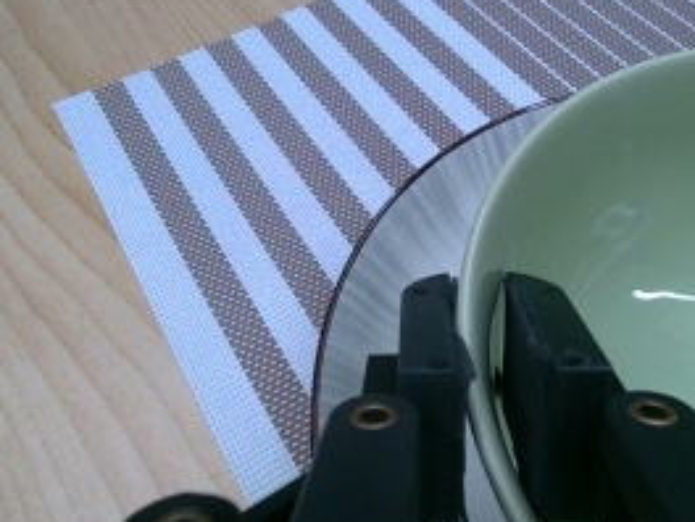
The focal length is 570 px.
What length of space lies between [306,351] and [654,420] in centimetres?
11.4

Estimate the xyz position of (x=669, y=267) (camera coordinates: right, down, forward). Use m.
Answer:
(0.087, 0.002, 0.143)

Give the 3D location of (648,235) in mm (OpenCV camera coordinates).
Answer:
(77, -7, 137)

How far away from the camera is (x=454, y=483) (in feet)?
0.238

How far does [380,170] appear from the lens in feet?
0.648

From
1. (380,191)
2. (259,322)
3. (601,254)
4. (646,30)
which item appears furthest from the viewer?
(646,30)

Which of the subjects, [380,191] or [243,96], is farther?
[243,96]

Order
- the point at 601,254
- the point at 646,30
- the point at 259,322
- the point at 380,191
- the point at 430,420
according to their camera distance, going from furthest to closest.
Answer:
1. the point at 646,30
2. the point at 380,191
3. the point at 259,322
4. the point at 601,254
5. the point at 430,420

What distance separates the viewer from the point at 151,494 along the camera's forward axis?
0.150 meters

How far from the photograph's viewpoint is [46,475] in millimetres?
157

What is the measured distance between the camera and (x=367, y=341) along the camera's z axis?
12.6 centimetres

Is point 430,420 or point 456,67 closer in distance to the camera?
point 430,420

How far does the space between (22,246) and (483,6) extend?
195 millimetres

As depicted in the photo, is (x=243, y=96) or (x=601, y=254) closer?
(x=601, y=254)

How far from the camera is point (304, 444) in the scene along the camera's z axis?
0.150 m

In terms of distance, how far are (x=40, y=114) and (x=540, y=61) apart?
0.625 ft

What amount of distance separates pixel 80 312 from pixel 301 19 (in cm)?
14.6

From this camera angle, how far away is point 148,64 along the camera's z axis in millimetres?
243

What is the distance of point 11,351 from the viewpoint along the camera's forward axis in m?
0.179

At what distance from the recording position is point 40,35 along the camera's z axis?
0.261 m

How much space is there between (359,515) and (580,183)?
0.300 feet

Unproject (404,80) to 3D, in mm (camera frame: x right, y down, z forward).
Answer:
(22, -69, 220)

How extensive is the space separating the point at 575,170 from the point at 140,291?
0.132 meters
